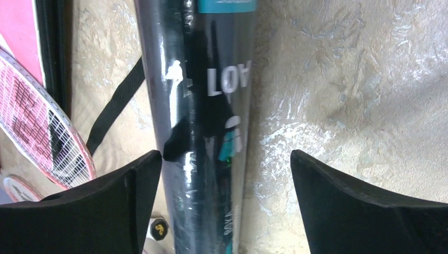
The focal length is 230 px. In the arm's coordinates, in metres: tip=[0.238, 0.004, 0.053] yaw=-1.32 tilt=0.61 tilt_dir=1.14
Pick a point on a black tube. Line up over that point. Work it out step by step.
Black tube: pixel (198, 33)
Going straight down, the gripper lands at: (225, 154)
Offset right in the picture ≈ -0.005 m
Offset up in the picture ≈ 0.074 m
Picture right, in the arm's axes = (cos(yaw), sin(yaw)) = (cos(-1.32), sin(-1.32)) = (0.248, -0.969)
Picture up, in the arm's axes = (-sin(yaw), cos(yaw)) = (0.969, 0.248)
Move = offset right * picture right + offset up * picture up = -0.005 * (0.248, -0.969) + 0.074 * (0.969, 0.248) = (0.070, 0.023) m
Target = tip + move = (0.238, 0.004) + (0.070, 0.023) = (0.308, 0.027) m
Length of the move = sqrt(0.070^2 + 0.023^2) = 0.074 m
Lined up before moving (within 0.02 m)? 0.074 >= 0.02, so no
